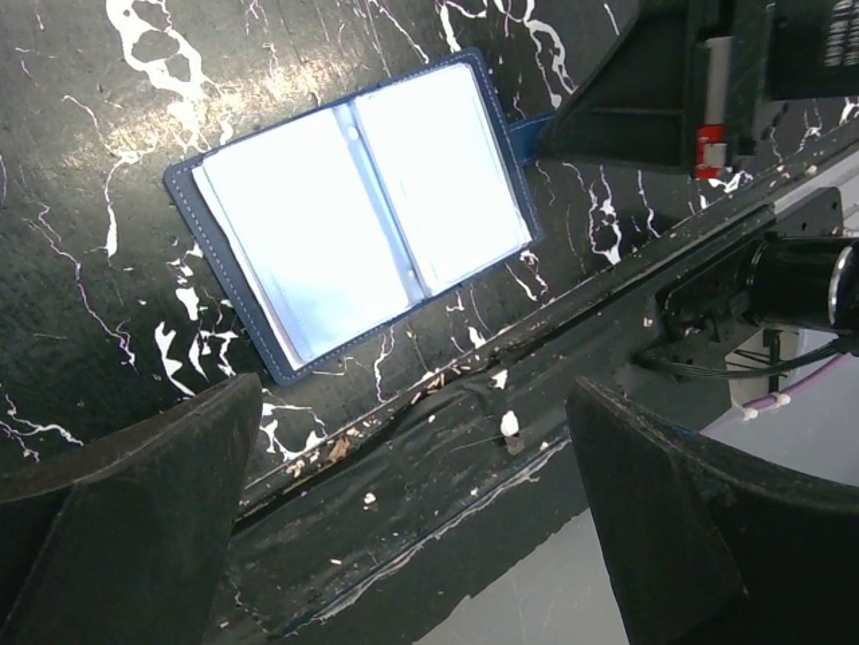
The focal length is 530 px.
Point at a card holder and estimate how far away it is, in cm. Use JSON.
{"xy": [338, 218], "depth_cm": 23.3}
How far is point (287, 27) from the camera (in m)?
0.22
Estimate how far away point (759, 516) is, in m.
0.07
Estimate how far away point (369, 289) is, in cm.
24.5
